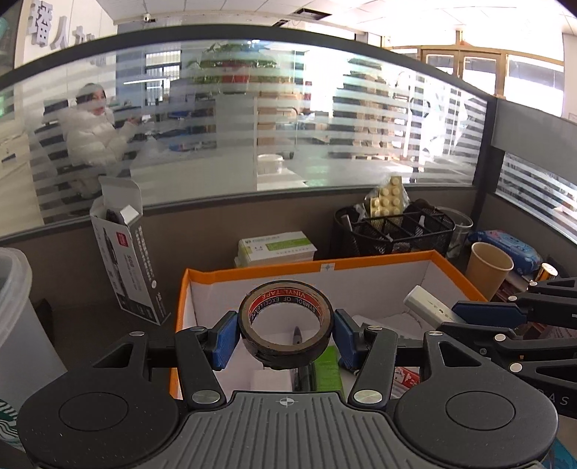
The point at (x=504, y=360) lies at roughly 103 mm from the camera.
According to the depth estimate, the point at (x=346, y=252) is 366 mm from the camera.
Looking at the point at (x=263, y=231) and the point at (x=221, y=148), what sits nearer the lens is the point at (x=221, y=148).
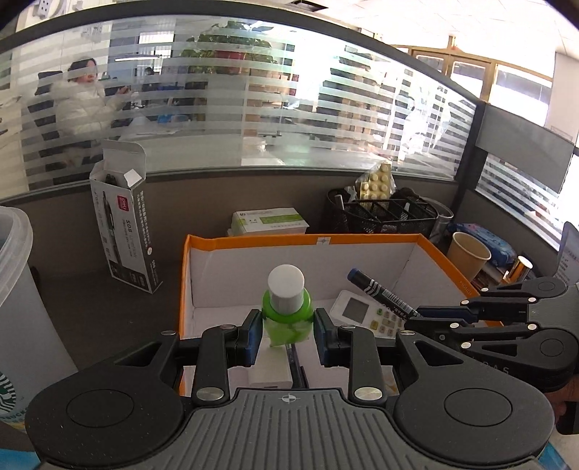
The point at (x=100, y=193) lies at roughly 237 mm from the camera.
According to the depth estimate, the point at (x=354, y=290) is 349 mm from the camera.
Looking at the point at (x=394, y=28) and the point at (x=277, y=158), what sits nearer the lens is the point at (x=277, y=158).
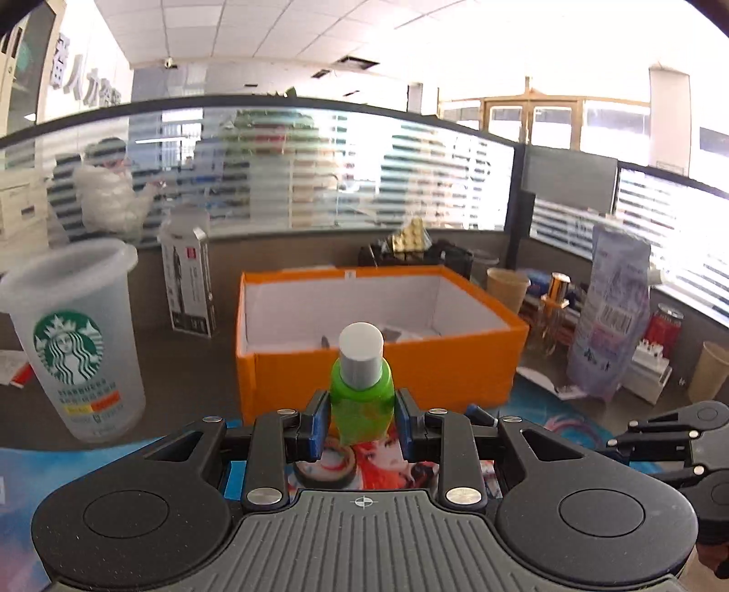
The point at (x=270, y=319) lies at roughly 442 mm from the camera.
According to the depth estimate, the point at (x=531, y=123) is 3655 mm from the camera.
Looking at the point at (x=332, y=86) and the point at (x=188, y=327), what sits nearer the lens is the point at (x=188, y=327).
